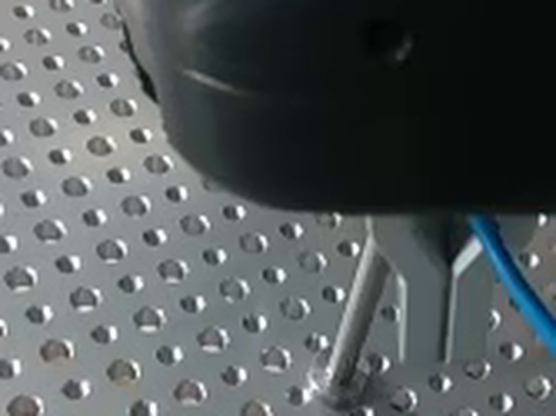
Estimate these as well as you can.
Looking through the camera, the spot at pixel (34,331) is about 301 mm away.
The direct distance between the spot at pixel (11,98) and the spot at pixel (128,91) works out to 39 mm.
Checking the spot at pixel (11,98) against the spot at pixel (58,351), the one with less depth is the spot at pixel (58,351).
